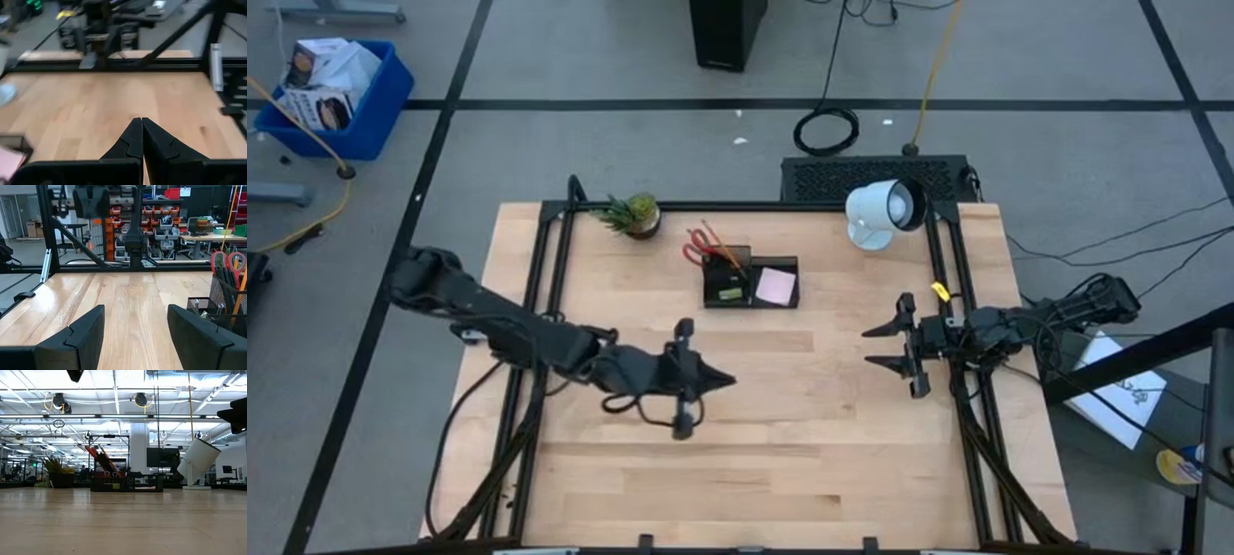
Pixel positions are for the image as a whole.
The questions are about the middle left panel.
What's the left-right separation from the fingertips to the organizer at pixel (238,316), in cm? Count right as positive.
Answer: 21.6
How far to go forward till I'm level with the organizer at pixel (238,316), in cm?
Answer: 18.5
